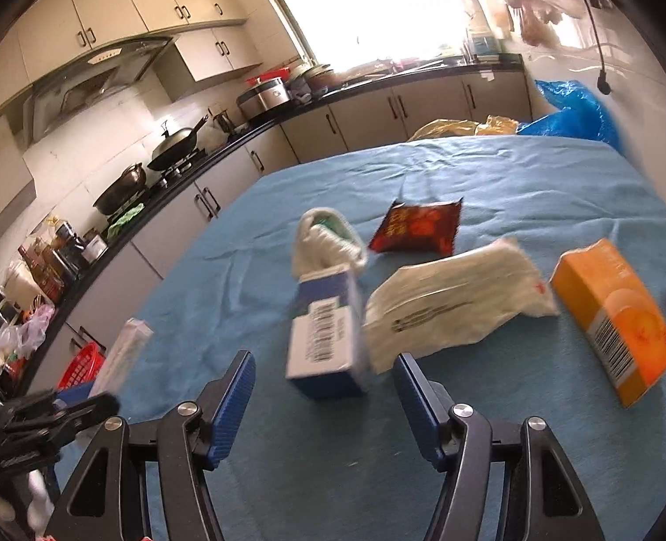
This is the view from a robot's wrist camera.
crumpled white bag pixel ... <328, 241>
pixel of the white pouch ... <455, 303>
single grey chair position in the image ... Not found
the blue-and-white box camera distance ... 0.143 meters
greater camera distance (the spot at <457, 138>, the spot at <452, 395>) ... The spot at <457, 138>
